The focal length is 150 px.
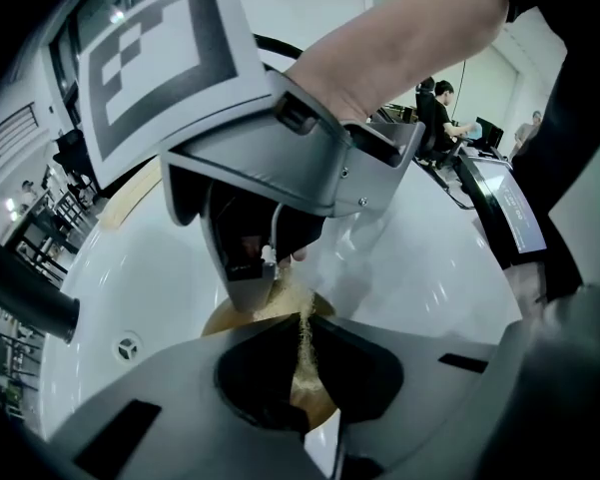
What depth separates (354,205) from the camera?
93 mm

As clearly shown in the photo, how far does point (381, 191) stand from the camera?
94 millimetres

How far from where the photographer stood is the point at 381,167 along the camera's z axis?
8.4cm

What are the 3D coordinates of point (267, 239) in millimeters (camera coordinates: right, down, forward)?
(-21, -1, 95)

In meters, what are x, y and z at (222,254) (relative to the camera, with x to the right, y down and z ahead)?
(-0.049, 0.009, 0.089)

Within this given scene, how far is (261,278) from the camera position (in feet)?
0.336

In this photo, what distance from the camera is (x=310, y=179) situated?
0.247 feet

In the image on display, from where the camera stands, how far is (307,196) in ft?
0.258

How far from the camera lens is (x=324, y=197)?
8.0cm

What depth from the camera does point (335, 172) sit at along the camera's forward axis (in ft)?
0.247

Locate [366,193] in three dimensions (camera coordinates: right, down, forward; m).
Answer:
(0.043, -0.031, 0.091)

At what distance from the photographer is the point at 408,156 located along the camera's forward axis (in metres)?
0.089

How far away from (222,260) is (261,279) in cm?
3.0
